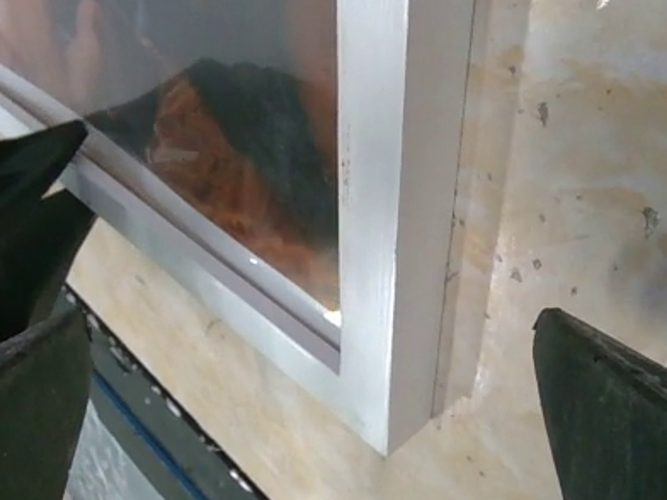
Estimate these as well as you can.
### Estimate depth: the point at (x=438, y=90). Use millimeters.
about 157 millimeters

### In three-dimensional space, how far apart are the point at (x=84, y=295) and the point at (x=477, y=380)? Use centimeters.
about 34 centimeters

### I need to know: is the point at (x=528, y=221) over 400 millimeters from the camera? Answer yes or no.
no

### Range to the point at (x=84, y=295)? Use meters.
about 0.47 meters

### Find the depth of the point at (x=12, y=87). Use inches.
about 15 inches

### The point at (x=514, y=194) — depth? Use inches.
about 7 inches

